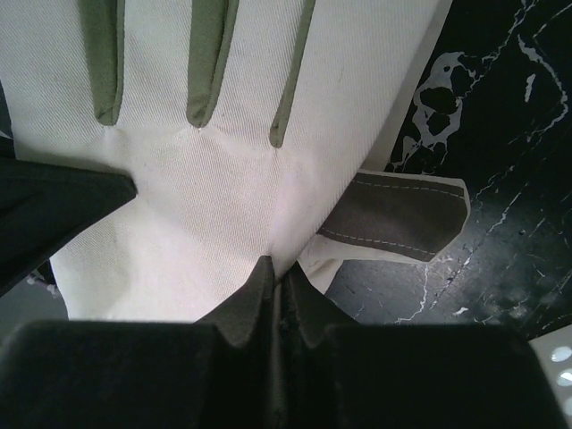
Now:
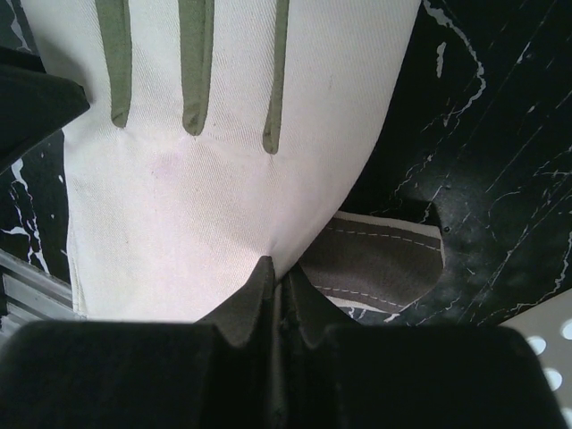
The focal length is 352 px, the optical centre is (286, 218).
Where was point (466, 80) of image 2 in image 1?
[551, 105]
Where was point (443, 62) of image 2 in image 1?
[532, 89]
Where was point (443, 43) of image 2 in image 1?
[533, 74]
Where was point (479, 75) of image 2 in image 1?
[563, 101]
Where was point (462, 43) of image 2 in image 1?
[549, 75]
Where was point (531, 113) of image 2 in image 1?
out of view
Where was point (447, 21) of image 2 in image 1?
[538, 57]
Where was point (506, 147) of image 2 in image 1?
out of view
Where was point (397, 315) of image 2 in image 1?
[466, 309]
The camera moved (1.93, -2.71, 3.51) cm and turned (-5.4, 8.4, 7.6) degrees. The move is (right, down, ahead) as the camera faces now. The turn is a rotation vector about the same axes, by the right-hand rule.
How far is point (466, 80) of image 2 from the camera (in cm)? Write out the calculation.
Match in image 1: (551, 105)
Lens distortion: small
Without the rotation = (551, 105) rotated by (5.4, -8.4, -7.6) degrees = (468, 50)
Shift in y = 50 − 80 = -30 px
Pixels from centre = 50 − 218 = -168 px
Depth = (focal length × move down − pixels from centre × move ahead) ÷ shift = (352 × (-2.71) − (-168) × 3.51) ÷ (-30) = (-953.92 − (-589.68)) ÷ (-30) = -364.24 ÷ (-30) = 12.1 cm
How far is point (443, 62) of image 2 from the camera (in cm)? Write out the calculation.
Match in image 1: (532, 89)
Lens distortion: small
Without the rotation = (532, 89) rotated by (5.4, -8.4, -7.6) degrees = (450, 35)
Shift in y = 35 − 62 = -27 px
Pixels from centre = 35 − 218 = -183 px
Depth = (focal length × move down − pixels from centre × move ahead) ÷ shift = (352 × (-2.71) − (-183) × 3.51) ÷ (-27) = (-953.92 − (-642.33)) ÷ (-27) = -311.59 ÷ (-27) = 11.5 cm
